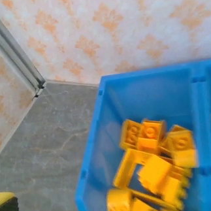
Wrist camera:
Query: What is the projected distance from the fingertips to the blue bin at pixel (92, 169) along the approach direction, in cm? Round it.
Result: 20
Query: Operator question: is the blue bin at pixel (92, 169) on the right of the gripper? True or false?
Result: False.
